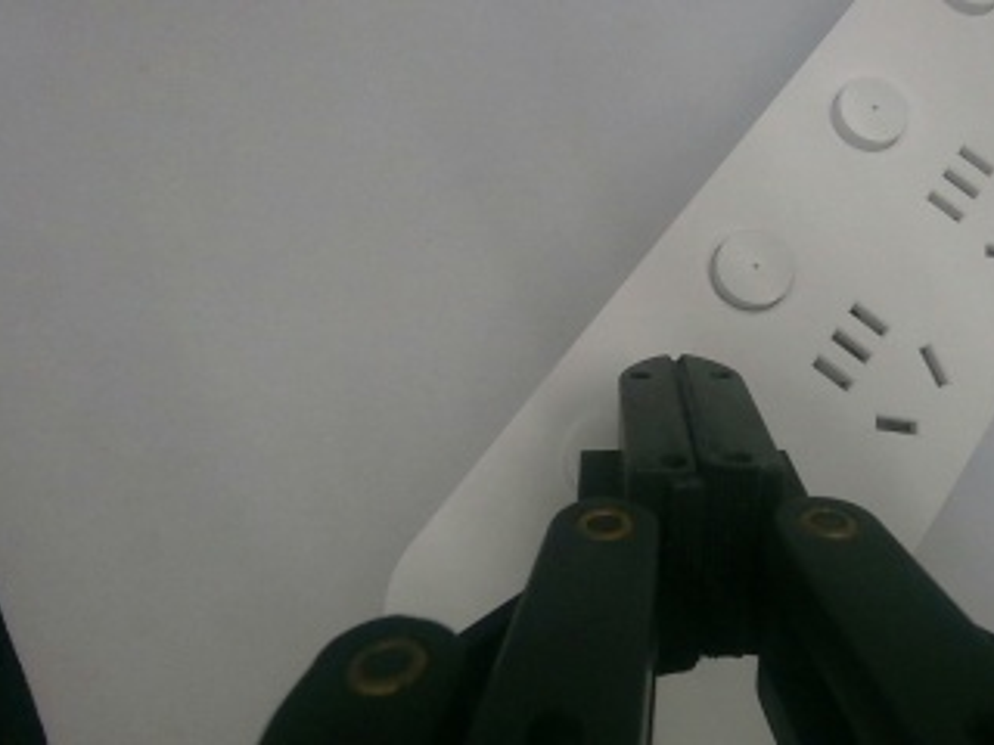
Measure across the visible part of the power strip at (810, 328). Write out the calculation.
Real size: about 6.7 cm
Endpoints: (677, 220), (967, 455)
Apparent size = sqrt((967 - 677)^2 + (455 - 220)^2) = 373 px
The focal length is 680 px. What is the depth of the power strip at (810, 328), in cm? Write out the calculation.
Depth = focal length * real size / apparent size = 680 * 6.7 / 373 = 12.2 cm
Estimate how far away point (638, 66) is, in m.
0.168
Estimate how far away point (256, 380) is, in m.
0.138
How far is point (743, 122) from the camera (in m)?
0.168
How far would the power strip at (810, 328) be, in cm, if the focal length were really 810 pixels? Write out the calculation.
Depth = focal length * real size / apparent size = 810 * 6.7 / 373 = 14.5 cm
